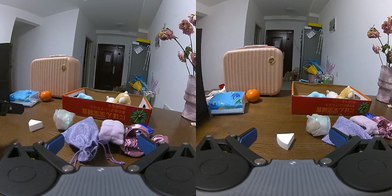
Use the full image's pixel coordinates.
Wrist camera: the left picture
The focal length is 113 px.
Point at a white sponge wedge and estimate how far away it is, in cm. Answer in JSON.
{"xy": [35, 125], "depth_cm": 27.8}
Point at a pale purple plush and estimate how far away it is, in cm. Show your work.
Location: (112, 131)
Edges: (100, 127), (123, 134)
Size in the image = sqrt((123 - 100)^2 + (134 - 127)^2) = 24 px
Physical size: about 5.0 cm
Depth = focal length * physical size / size in the image = 113 * 5.0 / 24 = 23.5 cm
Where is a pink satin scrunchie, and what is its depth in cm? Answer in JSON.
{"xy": [132, 142], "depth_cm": 22.0}
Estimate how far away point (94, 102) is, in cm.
37.6
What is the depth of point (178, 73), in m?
1.03
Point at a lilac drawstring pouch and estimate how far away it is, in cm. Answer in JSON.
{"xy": [83, 138], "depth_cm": 21.5}
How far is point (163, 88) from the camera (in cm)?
153.3
